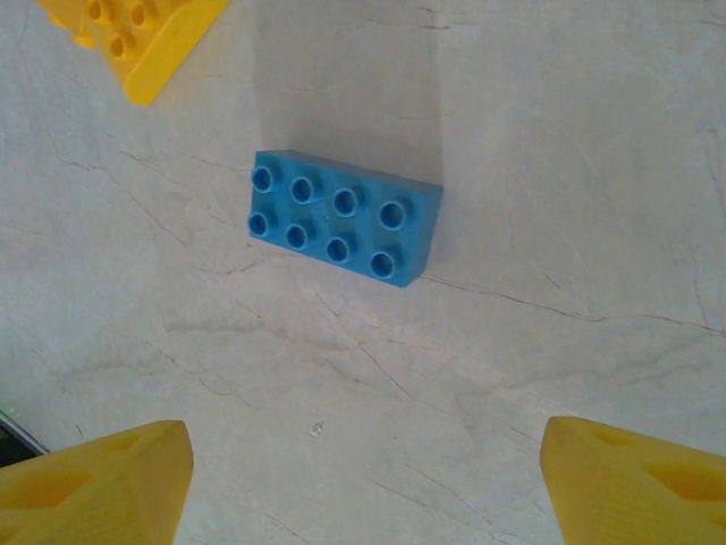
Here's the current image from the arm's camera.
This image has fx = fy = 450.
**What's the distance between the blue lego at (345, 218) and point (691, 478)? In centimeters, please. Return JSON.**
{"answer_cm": 10.7}

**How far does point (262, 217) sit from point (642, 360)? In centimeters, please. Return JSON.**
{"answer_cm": 13.0}

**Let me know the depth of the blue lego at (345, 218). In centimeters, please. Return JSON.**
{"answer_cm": 14.5}

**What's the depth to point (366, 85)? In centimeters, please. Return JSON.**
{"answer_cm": 15.0}

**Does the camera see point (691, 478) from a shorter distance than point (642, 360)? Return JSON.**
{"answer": true}

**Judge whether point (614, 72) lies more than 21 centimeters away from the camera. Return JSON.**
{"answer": false}

